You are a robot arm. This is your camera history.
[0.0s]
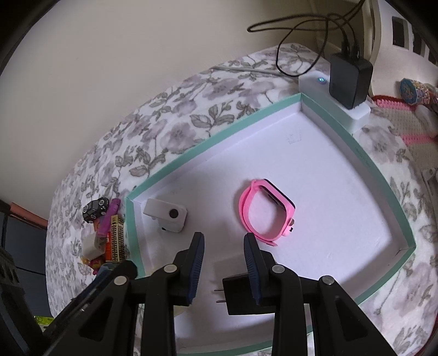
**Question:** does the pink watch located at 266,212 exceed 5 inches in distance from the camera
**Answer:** Yes

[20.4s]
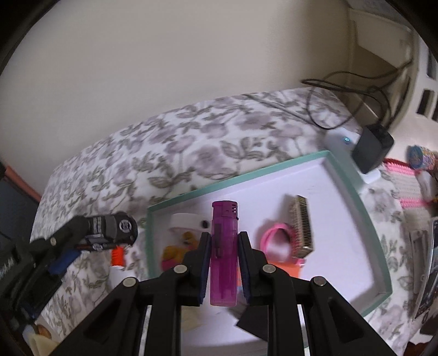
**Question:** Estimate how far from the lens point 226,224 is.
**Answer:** 5.0 inches

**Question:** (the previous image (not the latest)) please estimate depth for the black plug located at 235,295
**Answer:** 5.0 inches

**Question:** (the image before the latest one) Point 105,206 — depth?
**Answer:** 10.1 inches

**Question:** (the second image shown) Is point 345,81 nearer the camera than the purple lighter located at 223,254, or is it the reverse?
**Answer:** The purple lighter located at 223,254

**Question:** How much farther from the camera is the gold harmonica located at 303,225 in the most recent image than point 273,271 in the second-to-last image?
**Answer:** 3.7 inches

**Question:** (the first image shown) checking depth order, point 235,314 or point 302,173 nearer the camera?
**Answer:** Point 235,314

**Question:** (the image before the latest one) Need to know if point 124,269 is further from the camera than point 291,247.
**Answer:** No

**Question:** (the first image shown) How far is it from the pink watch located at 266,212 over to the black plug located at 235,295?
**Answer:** 3.5 inches

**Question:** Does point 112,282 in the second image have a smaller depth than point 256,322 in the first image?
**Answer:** No

